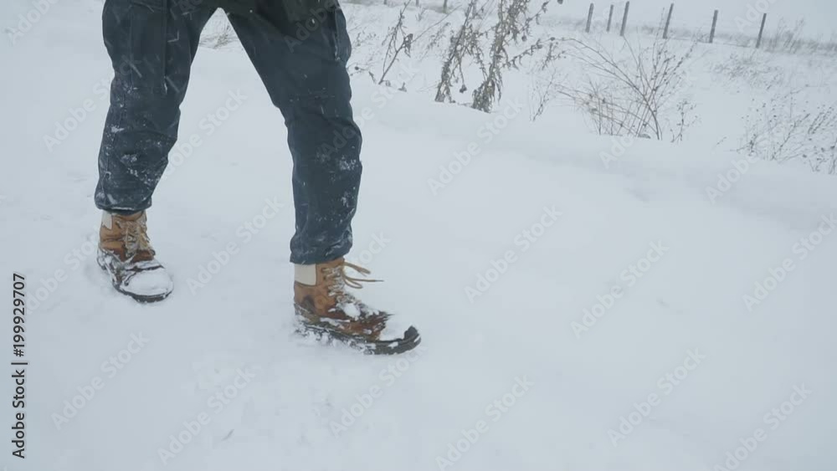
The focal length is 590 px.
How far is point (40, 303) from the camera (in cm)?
129.7
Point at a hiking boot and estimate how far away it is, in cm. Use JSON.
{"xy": [346, 311], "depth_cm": 129.1}
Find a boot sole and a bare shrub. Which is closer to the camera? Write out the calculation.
Boot sole: at (359, 342), depth ≈ 128.7 cm
Bare shrub: at (632, 89), depth ≈ 341.4 cm
Compare the depths: 128.7 < 341.4
Closer to the camera: boot sole
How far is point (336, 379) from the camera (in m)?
1.206
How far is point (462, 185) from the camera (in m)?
1.983
